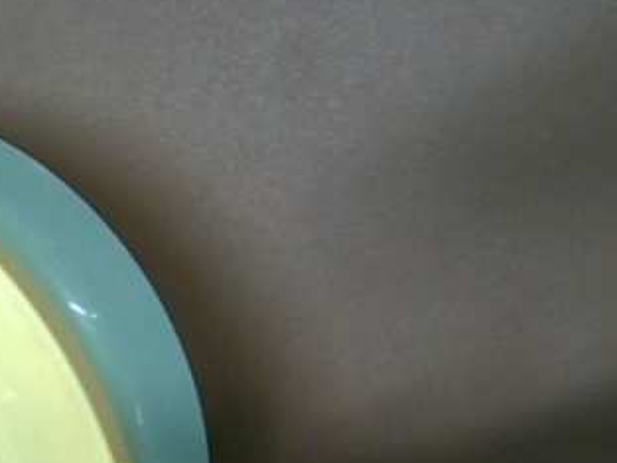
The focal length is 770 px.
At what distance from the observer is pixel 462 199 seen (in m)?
0.160

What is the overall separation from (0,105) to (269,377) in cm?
9.4

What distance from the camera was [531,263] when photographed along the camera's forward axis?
0.521ft

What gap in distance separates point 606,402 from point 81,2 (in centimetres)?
14.2

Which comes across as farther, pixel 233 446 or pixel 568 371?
pixel 233 446

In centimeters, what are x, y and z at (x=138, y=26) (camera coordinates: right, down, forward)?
(-3.8, -4.6, 17.3)

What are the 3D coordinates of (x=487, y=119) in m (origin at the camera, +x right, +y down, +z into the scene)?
(0.034, -0.021, 0.157)

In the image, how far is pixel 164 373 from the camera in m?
0.176

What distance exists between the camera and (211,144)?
6.79 inches

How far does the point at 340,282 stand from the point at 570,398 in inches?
2.05

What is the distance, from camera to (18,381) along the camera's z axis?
0.162m

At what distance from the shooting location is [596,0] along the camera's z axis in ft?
0.490

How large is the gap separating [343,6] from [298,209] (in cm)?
4.2

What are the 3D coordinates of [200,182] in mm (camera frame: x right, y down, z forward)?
(-25, -11, 174)

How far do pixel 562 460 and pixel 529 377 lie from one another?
0.062ft

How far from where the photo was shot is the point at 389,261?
0.544 ft

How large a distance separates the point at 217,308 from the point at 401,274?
0.043 metres

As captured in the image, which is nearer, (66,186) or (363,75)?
(363,75)

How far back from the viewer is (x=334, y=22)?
16.2cm

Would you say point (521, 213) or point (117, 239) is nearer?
point (521, 213)

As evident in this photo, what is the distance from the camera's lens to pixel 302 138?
16.7 centimetres
